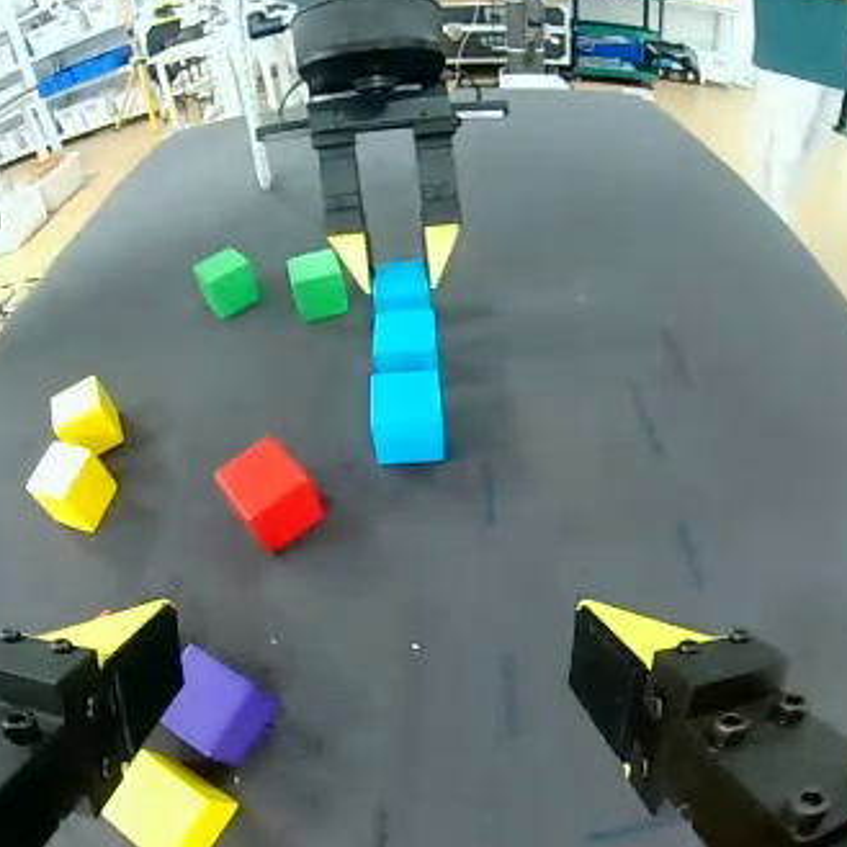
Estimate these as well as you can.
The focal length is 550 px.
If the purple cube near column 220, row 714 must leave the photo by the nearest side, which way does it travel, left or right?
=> left
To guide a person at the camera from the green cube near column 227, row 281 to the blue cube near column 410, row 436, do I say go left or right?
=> right
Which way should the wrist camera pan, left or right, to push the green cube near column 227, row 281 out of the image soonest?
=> right
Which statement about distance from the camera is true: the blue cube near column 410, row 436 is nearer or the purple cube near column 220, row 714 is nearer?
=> the purple cube is nearer
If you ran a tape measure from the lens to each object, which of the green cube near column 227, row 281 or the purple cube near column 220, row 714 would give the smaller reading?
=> the purple cube
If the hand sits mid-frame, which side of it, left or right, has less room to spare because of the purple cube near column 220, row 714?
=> left
